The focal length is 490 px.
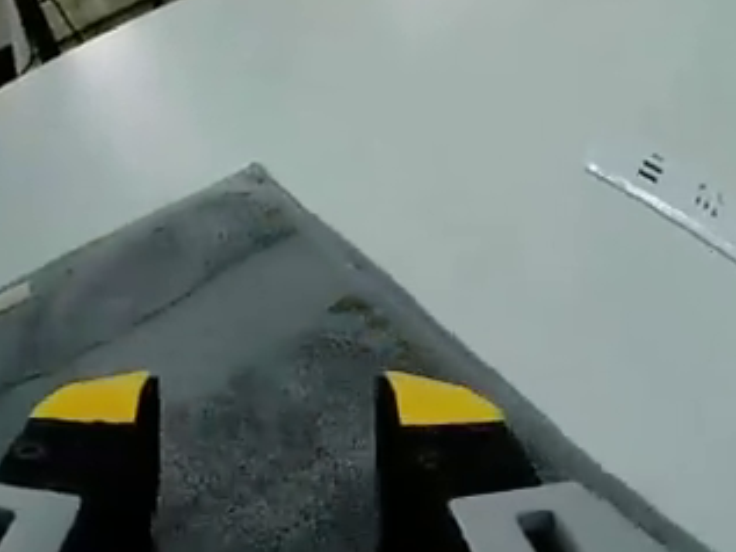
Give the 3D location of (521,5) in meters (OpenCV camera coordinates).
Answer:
(0.155, -0.236, 0.391)

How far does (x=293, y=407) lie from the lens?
19.0cm

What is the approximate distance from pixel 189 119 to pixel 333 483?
0.256m

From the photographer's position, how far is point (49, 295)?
22.0 cm

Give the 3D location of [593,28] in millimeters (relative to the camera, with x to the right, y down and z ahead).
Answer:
(210, -197, 360)

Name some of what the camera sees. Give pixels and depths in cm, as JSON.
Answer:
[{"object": "towel", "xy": [254, 339], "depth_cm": 20.9}]

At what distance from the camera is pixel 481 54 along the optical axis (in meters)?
0.339

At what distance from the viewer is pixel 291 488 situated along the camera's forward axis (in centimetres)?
17.1

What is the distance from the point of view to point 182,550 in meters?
0.152

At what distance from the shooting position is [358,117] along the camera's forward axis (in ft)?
0.979

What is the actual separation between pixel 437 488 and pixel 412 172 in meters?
0.209

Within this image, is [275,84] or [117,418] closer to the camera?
[117,418]

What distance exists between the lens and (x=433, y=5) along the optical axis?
1.297ft

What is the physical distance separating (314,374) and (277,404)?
2.0cm

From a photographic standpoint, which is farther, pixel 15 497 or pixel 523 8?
pixel 523 8

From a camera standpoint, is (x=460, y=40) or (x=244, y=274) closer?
(x=244, y=274)

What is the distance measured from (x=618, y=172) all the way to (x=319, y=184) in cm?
17.7

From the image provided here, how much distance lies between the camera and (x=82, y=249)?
24.0 centimetres
